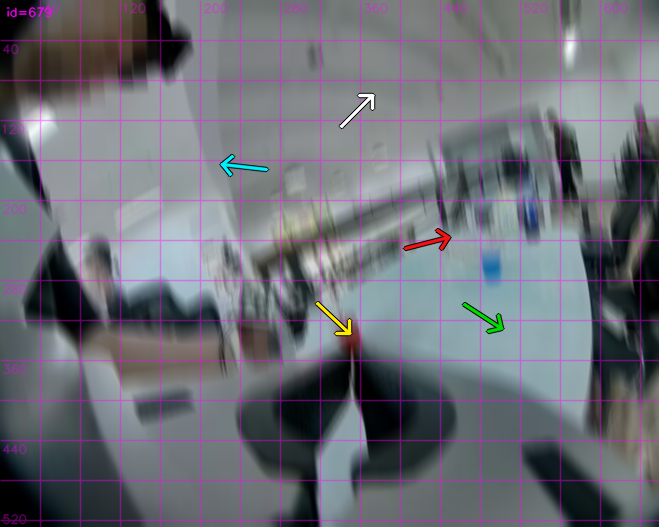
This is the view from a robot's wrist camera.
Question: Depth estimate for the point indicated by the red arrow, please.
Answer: 2.9 ft.

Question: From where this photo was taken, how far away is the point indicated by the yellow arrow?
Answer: 1.4 ft.

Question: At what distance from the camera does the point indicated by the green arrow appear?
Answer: 1.0 ft.

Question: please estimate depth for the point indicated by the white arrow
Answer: 10.9 ft.

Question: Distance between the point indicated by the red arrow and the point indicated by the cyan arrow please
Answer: 8.5 ft.

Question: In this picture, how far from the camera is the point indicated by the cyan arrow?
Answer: 6.4 ft.

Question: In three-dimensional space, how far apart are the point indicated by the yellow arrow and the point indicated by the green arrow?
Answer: 1.2 ft.

